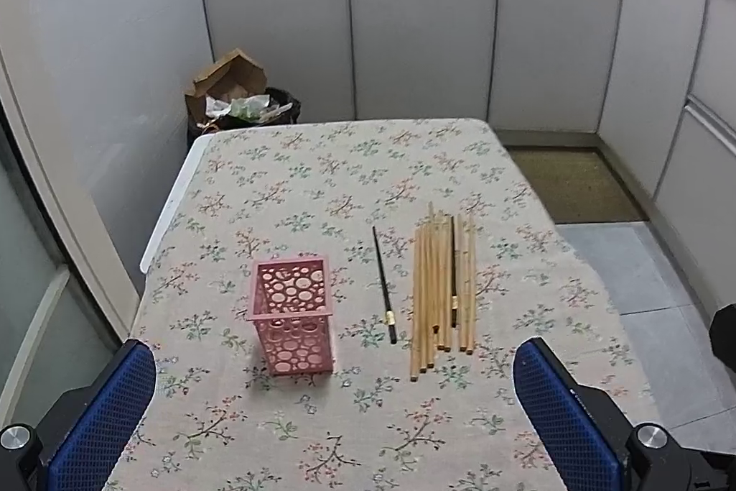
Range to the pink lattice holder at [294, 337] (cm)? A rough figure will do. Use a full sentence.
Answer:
The range from the camera to the pink lattice holder at [294, 337] is 41cm.
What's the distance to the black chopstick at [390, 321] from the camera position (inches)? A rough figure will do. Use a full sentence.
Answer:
The black chopstick at [390, 321] has a depth from the camera of 19in.
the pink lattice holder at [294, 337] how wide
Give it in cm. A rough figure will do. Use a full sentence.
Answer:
A gripper closing on the pink lattice holder at [294, 337] needs an opening of about 8cm.
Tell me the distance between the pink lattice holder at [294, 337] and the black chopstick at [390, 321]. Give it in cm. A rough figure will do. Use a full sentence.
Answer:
The 3D distance between the pink lattice holder at [294, 337] and the black chopstick at [390, 321] comes to 13cm.
